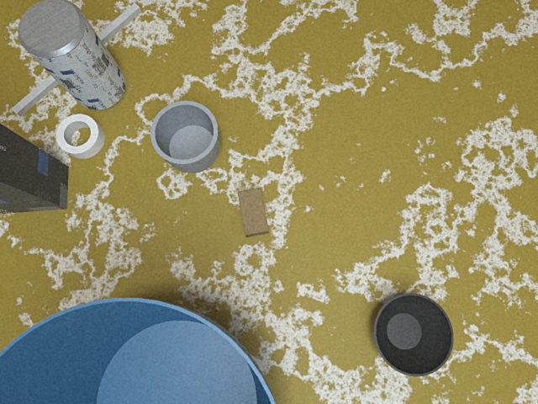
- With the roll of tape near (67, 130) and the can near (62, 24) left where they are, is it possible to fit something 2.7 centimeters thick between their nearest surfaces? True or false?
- false
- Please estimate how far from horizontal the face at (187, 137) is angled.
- roughly 0 degrees
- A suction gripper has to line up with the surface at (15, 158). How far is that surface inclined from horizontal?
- roughly 90 degrees
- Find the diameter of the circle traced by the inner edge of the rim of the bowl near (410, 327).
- roughly 7.6 centimeters
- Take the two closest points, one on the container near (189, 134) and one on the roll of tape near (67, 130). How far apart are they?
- roughly 7.5 centimeters
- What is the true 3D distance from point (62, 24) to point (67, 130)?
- roughly 13.2 centimeters
